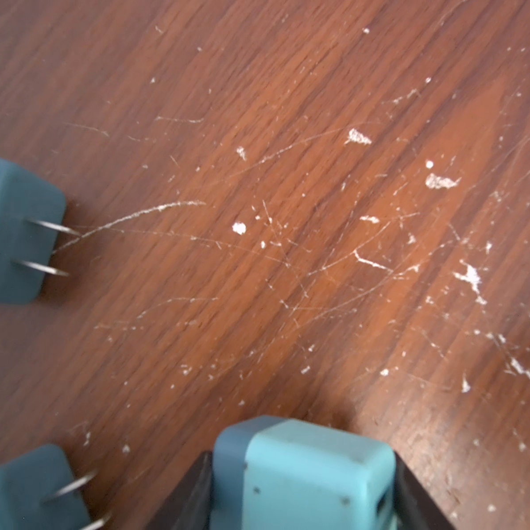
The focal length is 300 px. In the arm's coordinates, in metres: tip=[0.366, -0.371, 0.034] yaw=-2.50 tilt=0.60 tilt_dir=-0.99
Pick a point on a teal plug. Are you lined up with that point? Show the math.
Teal plug: at (310, 472)
Where the gripper would land if lowered straight down: (293, 443)
Gap right in the picture ≈ 0.003 m
Gap up in the picture ≈ 0.009 m (as if seen from straight overhead; perspective puts the point's pixel below the landing spot)
Picture right, in the arm's axes = (cos(yaw), sin(yaw)) = (cos(-2.50), sin(-2.50)) = (-0.801, -0.598)
Picture up, in the arm's axes = (-sin(yaw), cos(yaw)) = (0.598, -0.801)
Move = gap right * picture right + gap up * picture up = 0.003 * (-0.801, -0.598) + 0.009 * (0.598, -0.801) = (0.003, -0.009) m
New position = tip + move = (0.366, -0.371) + (0.003, -0.009) = (0.369, -0.380) m
Length of the move = sqrt(0.003^2 + (-0.009)^2) = 0.009 m
Lined up (within 0.02 m)? 0.009 < 0.02, so yes
